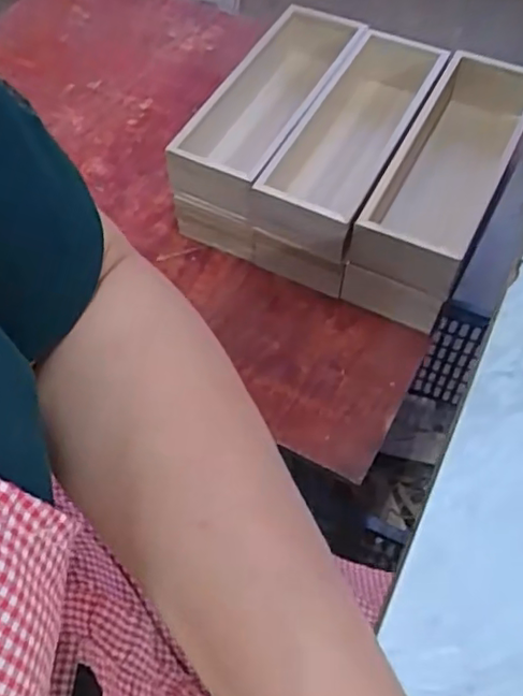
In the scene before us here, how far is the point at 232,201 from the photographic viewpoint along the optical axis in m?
0.667

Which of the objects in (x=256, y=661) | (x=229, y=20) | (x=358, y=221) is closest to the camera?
(x=256, y=661)

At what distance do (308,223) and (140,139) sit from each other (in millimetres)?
361

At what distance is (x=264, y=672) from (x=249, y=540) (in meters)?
0.033

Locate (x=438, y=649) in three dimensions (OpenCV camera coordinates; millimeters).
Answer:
(84, 143, 323)

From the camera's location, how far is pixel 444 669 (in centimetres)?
31.9

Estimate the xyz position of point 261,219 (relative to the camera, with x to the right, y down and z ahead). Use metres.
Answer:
(0.000, -0.130, 0.669)

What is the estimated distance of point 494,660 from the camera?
32.1 cm

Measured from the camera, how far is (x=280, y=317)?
2.341 feet

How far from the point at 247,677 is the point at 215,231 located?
594 mm

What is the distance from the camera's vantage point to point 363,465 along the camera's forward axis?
62.7 cm

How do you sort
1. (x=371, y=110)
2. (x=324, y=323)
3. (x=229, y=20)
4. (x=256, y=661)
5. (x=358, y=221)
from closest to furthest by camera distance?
(x=256, y=661) < (x=358, y=221) < (x=324, y=323) < (x=371, y=110) < (x=229, y=20)

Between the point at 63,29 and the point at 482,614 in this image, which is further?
the point at 63,29

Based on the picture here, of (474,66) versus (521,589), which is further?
(474,66)

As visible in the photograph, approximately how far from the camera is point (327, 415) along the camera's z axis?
65.1 cm

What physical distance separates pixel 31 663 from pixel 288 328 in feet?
1.830

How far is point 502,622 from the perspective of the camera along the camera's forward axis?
32.8 centimetres

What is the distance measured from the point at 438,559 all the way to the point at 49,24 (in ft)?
3.391

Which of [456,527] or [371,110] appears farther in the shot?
[371,110]

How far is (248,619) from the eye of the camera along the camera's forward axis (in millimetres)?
182

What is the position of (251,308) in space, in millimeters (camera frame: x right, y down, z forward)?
(-11, -43, 722)

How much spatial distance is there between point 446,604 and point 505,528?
0.168ft

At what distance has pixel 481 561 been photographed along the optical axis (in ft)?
1.127
